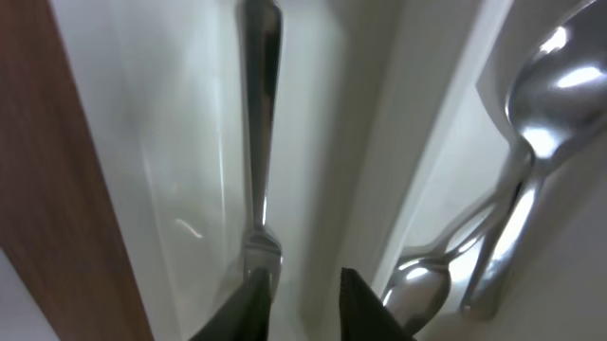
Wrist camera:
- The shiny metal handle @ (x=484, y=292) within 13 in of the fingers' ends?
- Yes
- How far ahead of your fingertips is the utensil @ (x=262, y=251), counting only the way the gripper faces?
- Approx. 8.4 cm
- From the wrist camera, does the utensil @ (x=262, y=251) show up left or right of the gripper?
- Left
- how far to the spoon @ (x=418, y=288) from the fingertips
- Approx. 12.2 cm
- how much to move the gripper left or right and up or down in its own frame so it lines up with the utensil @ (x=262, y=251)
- Left by 2.5 cm, down by 5.8 cm
